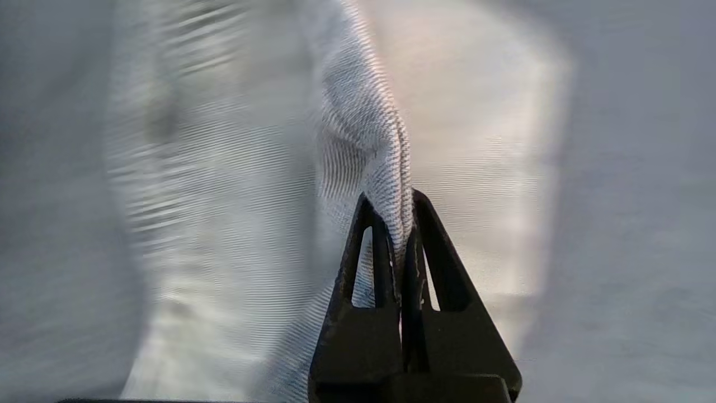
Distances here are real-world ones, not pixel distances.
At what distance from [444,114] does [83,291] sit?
24.2cm

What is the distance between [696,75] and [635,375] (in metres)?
0.197

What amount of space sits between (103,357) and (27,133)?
0.443ft

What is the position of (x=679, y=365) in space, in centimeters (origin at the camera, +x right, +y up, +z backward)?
(21.7, -10.9, -24.1)

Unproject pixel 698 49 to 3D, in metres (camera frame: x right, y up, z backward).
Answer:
(0.216, 0.098, -0.226)

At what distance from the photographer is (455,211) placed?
22.5 cm

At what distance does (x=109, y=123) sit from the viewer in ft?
0.653

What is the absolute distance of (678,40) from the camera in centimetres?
22.5

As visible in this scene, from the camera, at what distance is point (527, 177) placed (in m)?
0.228

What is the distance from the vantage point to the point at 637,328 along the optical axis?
0.230 metres

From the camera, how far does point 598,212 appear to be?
0.227m

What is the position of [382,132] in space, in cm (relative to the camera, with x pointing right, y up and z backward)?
(0.9, 2.7, -13.8)

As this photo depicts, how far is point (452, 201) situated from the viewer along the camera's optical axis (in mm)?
223

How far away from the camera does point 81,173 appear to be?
0.664 feet

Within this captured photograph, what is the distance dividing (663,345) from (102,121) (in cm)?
37.2

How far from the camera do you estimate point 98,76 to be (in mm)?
195

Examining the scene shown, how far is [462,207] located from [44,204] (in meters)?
0.244

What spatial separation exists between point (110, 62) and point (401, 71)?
16.0cm
